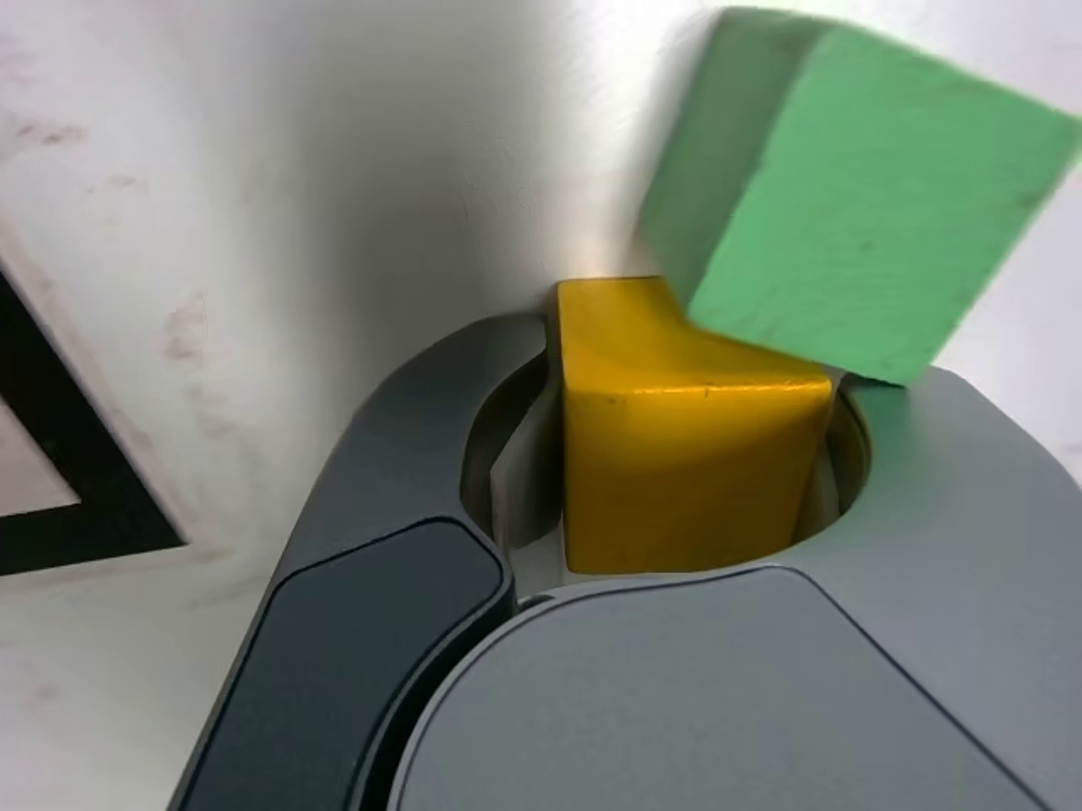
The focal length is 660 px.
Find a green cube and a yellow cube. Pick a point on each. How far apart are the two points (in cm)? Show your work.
Green cube: at (847, 181), depth ≈ 8.1 cm
Yellow cube: at (694, 429), depth ≈ 9.3 cm
Difference in the image plane ≈ 3.5 cm
Depth difference = 9.3 − 8.1 = 1.2 cm
Distance = √(difference in the image plane² + depth difference²) = √(3.5² + 1.2²) = 3.7 cm
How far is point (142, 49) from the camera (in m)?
0.102
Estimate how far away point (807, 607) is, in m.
0.061
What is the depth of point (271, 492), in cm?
15.3
